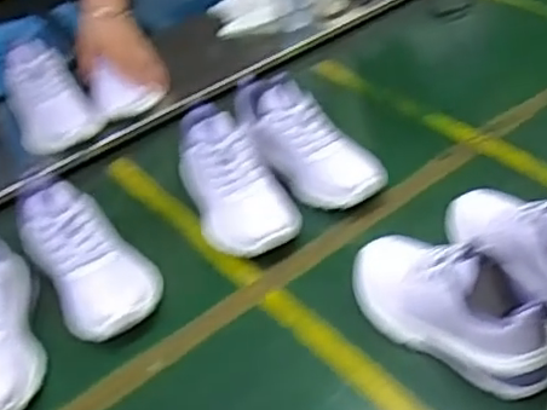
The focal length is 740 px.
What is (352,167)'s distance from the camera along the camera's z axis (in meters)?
0.879

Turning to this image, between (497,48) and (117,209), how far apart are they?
704 millimetres

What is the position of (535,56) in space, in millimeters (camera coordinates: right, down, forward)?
(455, -259, 1238)

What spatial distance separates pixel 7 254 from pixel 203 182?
0.728 feet

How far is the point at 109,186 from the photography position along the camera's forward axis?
42.43 inches

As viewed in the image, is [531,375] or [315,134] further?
[315,134]

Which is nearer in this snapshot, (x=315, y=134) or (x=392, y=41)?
(x=315, y=134)

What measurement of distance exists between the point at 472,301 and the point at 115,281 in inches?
15.71

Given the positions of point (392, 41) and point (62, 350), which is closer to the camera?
point (62, 350)

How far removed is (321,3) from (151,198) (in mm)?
467

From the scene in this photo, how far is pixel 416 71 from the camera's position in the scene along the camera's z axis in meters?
1.381

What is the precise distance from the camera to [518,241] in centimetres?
66.4

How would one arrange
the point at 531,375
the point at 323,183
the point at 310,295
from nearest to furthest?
the point at 531,375 < the point at 310,295 < the point at 323,183

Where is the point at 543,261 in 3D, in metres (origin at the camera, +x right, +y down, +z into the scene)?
(0.249, 0.052, 0.654)

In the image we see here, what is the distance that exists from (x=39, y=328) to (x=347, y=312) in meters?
0.338

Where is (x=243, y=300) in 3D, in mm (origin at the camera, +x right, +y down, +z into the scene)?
(-29, 103, 809)

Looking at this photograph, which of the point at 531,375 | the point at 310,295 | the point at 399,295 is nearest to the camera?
the point at 531,375

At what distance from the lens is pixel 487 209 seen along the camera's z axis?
30.53 inches

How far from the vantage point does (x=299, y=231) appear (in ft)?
2.854

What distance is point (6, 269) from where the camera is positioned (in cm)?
84.3

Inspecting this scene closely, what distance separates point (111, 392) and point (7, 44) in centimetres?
65.6

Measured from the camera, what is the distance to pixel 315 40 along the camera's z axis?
1291mm

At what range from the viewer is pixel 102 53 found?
3.694 ft
